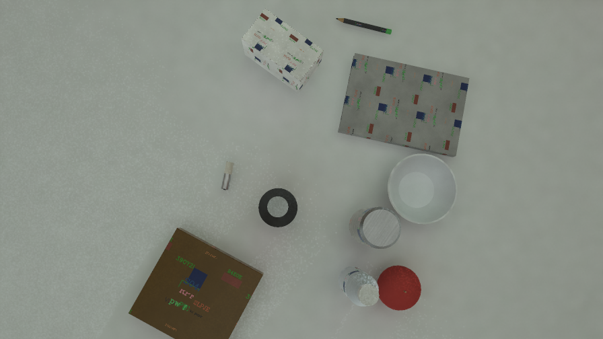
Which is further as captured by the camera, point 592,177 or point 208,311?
point 592,177

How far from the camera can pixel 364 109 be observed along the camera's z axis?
32.67 inches

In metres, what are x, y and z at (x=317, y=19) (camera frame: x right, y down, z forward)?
(0.030, -0.288, 0.862)

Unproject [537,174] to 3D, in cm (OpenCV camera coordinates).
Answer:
(44.7, 1.0, 84.9)

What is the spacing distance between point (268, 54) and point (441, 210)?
0.412 meters

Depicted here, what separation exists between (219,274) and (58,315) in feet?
0.959

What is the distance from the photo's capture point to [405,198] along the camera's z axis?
0.829 meters

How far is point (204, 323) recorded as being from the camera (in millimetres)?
766

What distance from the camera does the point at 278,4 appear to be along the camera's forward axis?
0.861m

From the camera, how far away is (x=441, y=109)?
837 millimetres

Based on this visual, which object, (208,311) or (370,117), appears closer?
(208,311)

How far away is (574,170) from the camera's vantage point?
85.3 cm

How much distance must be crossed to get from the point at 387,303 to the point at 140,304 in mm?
420

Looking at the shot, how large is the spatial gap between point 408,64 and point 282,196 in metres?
0.388

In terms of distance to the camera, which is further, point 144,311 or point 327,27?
point 327,27

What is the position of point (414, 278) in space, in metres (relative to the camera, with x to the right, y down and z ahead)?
(0.192, 0.184, 0.760)

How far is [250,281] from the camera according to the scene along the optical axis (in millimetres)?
777

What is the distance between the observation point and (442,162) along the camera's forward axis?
2.628 feet

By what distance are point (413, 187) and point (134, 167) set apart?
51.4 cm

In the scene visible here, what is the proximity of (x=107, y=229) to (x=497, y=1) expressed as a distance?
858 mm

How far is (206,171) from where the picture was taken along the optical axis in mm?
822
